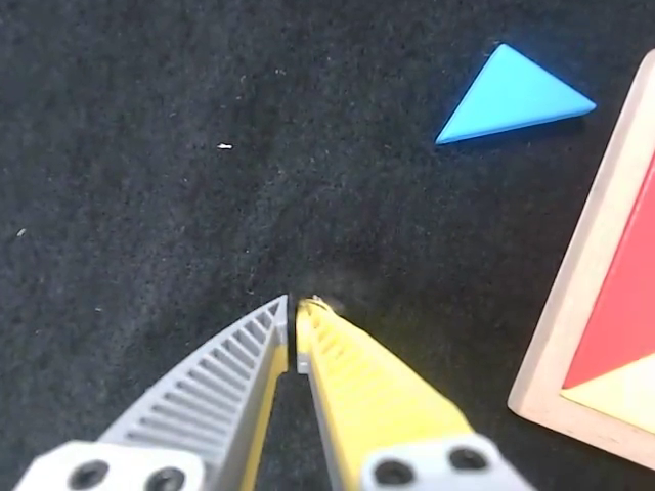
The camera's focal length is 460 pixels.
Q: Estimate how far the spot at (490, 237) lies from the spot at (439, 460) in the physical scene. Tell me briefly.
A: Roughly 8.8 cm.
Q: Quick check: how far is the spot at (168, 280) from the spot at (498, 19)? Tell me briefly.
A: ~13.3 cm
Q: whether the spot at (498, 19) is farther from the viewer than the spot at (328, 395)
Answer yes or no.
A: Yes.
Q: I want to know how far the spot at (357, 176) is from the camera. Tell me briefly.
A: Roughly 14.7 cm.
Q: Need to know the nearer one: the spot at (439, 460) or the spot at (168, 280). Tell me briefly.
A: The spot at (439, 460), it seems.
Q: depth of the spot at (58, 331)
Tell me briefly.
A: Maybe 14.5 cm.
Q: What distance is the spot at (490, 237) from the camera at? Tell me briefly.
A: Somewhere near 14.6 cm.
